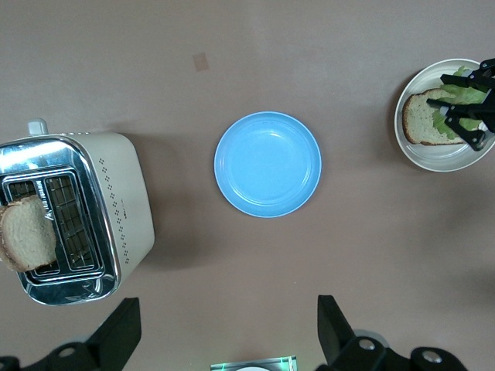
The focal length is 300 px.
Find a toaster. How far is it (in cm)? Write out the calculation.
Location: (85, 175)
Opposite edges: (60, 134), (95, 299)
Span in pixels = sqrt((95 - 60)**2 + (299 - 134)**2) = 169 px
True span ~ 24.4 cm
Depth = focal length * true span / span in pixels = 300 * 24.4 / 169 = 43.3 cm
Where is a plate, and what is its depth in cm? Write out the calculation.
Location: (267, 154)
Opposite edges: (214, 164), (321, 164)
Span in pixels = 321 - 214 = 107 px
True span ~ 20.0 cm
Depth = focal length * true span / span in pixels = 300 * 20.0 / 107 = 56.1 cm
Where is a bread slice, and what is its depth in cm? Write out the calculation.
Location: (28, 239)
Opposite edges: (15, 201), (33, 268)
Span in pixels = sqrt((33 - 15)**2 + (268 - 201)**2) = 69 px
True span ~ 9.6 cm
Depth = focal length * true span / span in pixels = 300 * 9.6 / 69 = 41.7 cm
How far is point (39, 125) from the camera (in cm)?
44.7
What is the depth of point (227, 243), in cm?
61.6
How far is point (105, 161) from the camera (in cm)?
44.5
